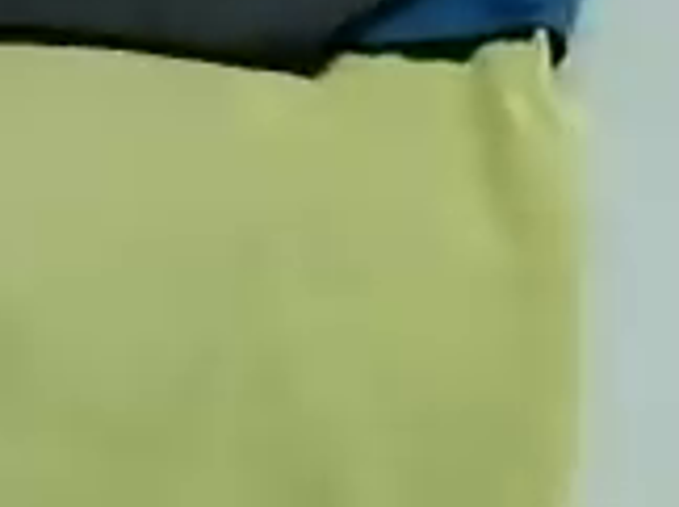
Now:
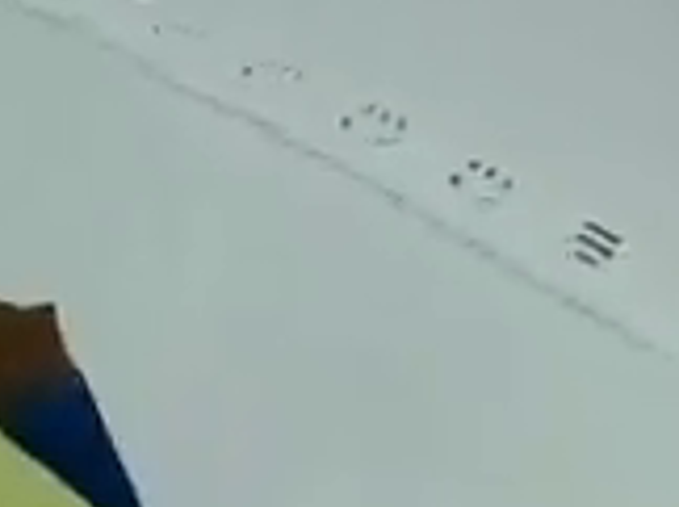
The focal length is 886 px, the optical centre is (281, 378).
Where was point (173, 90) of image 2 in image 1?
out of view
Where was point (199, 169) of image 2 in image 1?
out of view
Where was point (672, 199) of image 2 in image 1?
out of view
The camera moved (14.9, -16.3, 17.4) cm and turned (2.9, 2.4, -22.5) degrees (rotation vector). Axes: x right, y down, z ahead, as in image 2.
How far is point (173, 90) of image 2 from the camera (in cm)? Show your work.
In image 1: out of view, so can't triangulate
Depth: about 27.9 cm
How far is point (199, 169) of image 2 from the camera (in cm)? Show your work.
In image 1: out of view, so can't triangulate
Depth: about 25.1 cm
